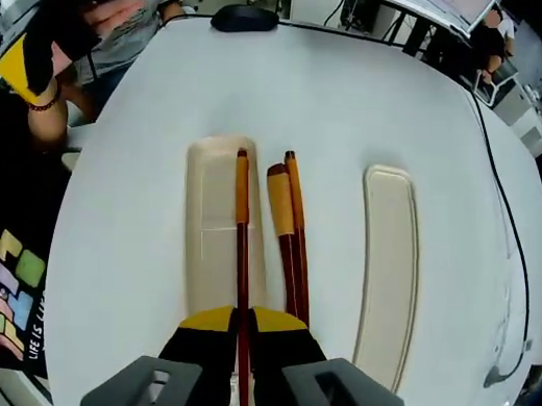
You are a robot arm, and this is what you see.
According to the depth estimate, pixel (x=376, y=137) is 19.4 centimeters from the camera.
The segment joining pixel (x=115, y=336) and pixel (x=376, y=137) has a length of 29.3 centimeters.
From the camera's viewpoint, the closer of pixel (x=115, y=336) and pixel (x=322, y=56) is pixel (x=115, y=336).
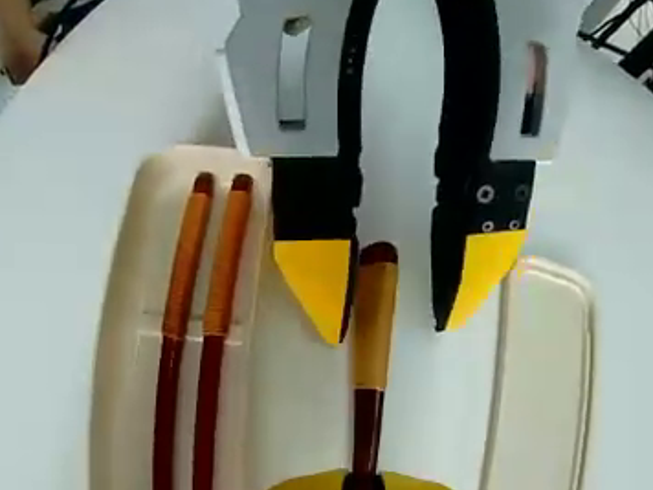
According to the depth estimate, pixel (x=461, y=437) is 12.8 centimeters from the camera.
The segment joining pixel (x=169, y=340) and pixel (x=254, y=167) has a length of 7.2 centimeters.
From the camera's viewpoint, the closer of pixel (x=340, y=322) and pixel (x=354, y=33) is pixel (x=354, y=33).
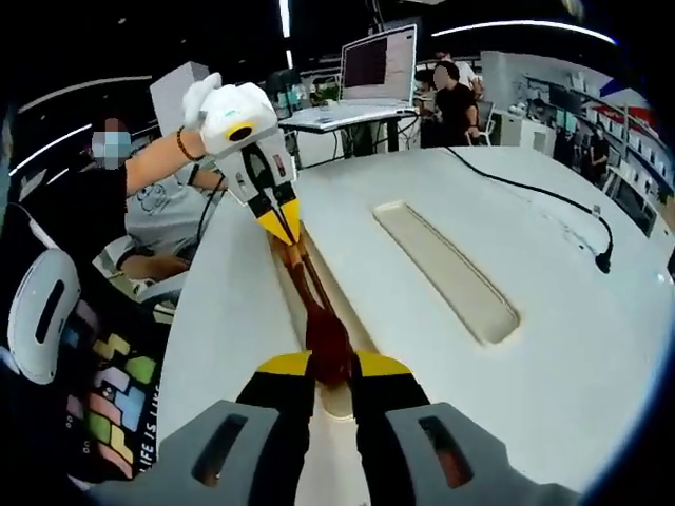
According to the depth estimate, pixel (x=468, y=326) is 15.9 centimeters from the camera.
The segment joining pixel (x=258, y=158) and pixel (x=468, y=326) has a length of 27.3 centimeters.
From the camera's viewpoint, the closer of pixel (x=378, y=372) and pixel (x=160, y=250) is pixel (x=378, y=372).
